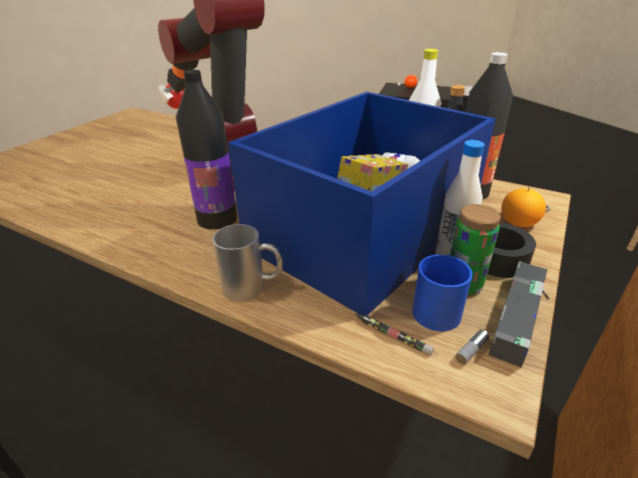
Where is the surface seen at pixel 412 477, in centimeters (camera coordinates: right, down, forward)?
(27.1, 69.3, 123.1)

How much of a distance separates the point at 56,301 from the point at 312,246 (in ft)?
5.49

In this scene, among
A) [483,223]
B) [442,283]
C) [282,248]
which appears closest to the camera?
[483,223]

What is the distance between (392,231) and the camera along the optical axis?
0.64 meters

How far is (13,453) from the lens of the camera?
1.30m

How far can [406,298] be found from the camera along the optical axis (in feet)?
2.35

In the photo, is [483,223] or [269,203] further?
[269,203]

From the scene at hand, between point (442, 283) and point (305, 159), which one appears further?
point (305, 159)

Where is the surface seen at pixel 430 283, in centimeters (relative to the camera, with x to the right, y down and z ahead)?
(16.1, 6.4, 61.5)

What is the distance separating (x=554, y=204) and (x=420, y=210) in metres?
0.47

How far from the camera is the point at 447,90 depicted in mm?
2224

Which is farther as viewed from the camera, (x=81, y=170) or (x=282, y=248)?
(x=81, y=170)

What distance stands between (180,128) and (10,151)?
0.83 m

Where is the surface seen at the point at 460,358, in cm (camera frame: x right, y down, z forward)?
(19.9, 17.0, 60.0)

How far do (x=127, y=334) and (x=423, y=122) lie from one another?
1.43 metres

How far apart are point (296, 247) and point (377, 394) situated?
0.94 metres

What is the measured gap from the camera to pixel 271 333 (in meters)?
0.66

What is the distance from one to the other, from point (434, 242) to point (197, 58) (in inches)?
28.60

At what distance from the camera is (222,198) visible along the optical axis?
0.87 metres

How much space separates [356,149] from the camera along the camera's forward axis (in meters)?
1.00

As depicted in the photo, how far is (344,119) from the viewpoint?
0.92m

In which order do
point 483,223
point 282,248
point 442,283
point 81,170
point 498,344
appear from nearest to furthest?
point 498,344 < point 483,223 < point 442,283 < point 282,248 < point 81,170

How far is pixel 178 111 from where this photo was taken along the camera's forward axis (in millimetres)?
784
